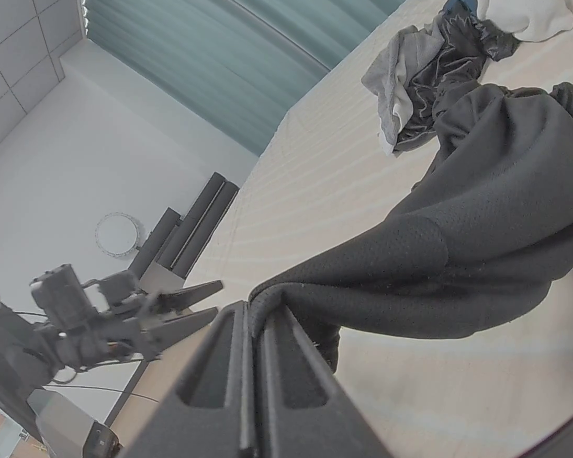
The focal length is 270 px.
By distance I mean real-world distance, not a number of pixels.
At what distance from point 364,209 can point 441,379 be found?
33.2 centimetres

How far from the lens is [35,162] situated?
7.403 feet

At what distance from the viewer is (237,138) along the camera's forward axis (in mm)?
3082

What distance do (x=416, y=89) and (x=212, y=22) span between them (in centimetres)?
200.9

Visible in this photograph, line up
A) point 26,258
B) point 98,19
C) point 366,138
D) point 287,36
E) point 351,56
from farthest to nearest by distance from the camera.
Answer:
1. point 26,258
2. point 98,19
3. point 287,36
4. point 351,56
5. point 366,138

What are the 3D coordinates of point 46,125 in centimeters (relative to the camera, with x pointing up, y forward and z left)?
(109.7, 230.0, 286.2)

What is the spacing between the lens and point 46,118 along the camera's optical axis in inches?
90.39

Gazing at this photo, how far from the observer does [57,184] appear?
2.397 m

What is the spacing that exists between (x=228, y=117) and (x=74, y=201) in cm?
202.7

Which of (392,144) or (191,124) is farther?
(191,124)

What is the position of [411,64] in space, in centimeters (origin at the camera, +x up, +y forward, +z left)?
(28.9, 42.5, -24.3)

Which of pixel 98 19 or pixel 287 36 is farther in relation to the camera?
pixel 98 19

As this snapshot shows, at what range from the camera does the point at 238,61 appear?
1.979 meters

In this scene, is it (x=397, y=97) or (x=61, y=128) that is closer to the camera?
(x=397, y=97)

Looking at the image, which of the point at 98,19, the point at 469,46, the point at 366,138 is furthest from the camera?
the point at 98,19

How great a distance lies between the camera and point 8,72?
4.881ft

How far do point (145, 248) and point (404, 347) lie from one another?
2.756m

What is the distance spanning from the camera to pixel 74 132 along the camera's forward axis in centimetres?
247.0

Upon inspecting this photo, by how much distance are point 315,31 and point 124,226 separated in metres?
2.746

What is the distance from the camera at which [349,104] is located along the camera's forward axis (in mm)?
889

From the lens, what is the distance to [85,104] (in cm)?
252.0

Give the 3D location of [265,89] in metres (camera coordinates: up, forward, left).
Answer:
(1.229, 2.190, 0.170)

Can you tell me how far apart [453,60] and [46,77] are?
3.790 metres
